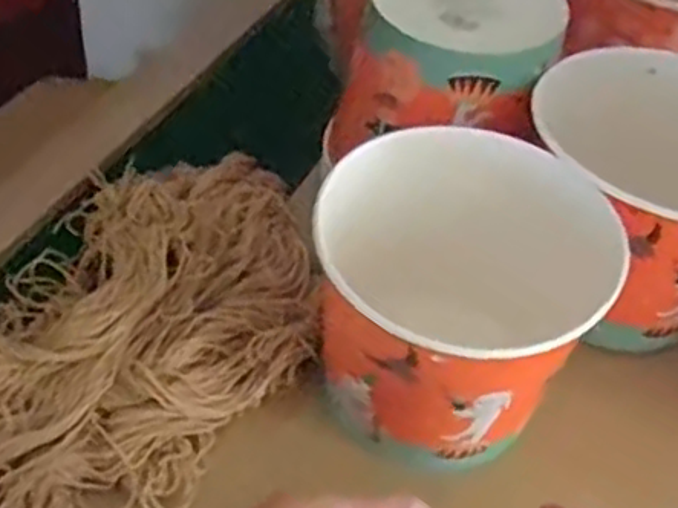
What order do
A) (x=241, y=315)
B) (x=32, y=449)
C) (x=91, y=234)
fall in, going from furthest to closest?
(x=91, y=234) > (x=241, y=315) > (x=32, y=449)

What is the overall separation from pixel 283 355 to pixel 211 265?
0.239ft

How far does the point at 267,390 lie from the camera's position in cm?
51.6

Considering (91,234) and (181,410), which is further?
(91,234)

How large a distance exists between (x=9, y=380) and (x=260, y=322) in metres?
0.142

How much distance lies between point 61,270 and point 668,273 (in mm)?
375

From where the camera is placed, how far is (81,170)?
0.640 metres

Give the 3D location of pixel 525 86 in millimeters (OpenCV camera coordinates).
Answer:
(115, -103, 548)

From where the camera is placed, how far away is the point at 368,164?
488 mm

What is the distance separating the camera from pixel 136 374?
487 millimetres

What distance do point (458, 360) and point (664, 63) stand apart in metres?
0.301

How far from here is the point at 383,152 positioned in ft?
1.623

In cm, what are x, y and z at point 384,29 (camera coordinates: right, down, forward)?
(2.9, -14.2, 56.3)

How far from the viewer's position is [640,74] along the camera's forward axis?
606 mm

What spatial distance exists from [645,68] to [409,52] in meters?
0.171

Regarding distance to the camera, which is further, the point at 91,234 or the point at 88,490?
the point at 91,234

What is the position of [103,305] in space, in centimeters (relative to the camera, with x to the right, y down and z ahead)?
(-13.6, 3.0, 50.8)

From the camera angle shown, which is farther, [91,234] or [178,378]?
[91,234]

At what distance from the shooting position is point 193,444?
49.4cm

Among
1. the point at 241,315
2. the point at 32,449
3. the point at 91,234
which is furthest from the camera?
the point at 91,234

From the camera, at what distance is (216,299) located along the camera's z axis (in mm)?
534

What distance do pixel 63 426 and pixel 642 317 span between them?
13.54 inches

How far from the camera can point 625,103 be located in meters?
0.617
